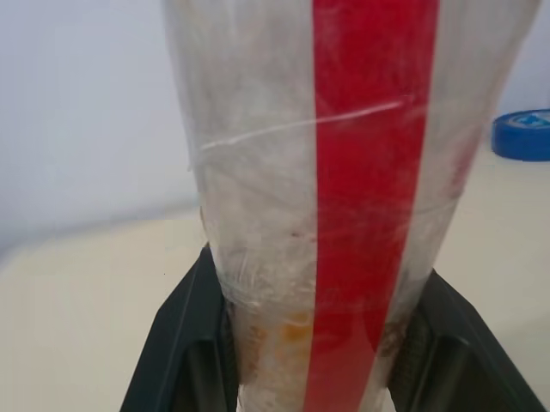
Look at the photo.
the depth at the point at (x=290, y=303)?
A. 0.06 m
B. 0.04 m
A. 0.06 m
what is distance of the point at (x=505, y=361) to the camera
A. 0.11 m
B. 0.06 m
B. 0.06 m
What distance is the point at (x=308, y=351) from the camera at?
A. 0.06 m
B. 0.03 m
A. 0.06 m
